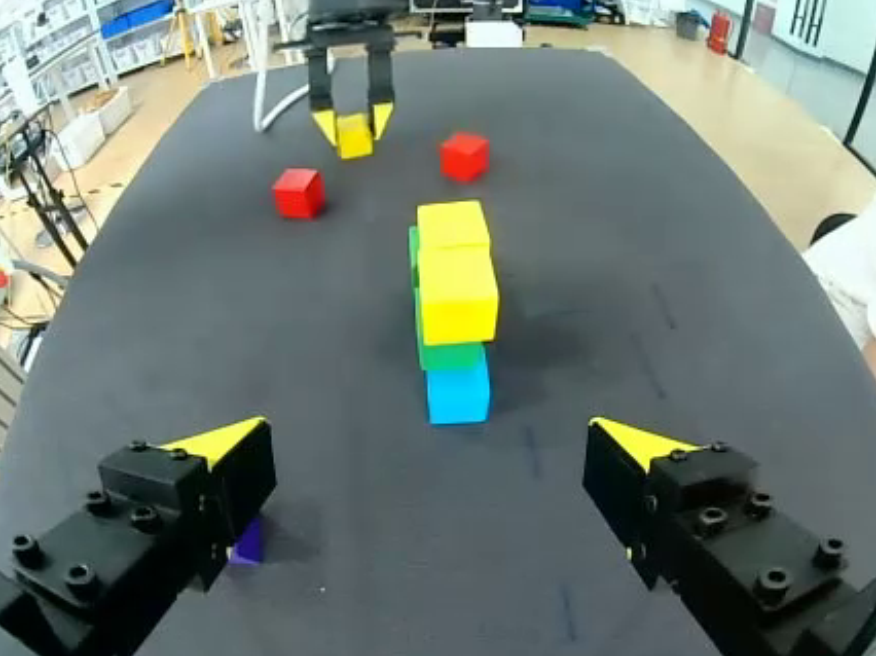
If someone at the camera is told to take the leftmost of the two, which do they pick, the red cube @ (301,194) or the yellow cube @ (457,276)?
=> the red cube
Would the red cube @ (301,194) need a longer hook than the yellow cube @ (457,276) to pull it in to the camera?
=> yes
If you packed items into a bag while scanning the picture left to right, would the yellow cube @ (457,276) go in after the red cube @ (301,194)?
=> yes
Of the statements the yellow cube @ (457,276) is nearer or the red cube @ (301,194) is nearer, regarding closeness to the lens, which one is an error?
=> the red cube is nearer
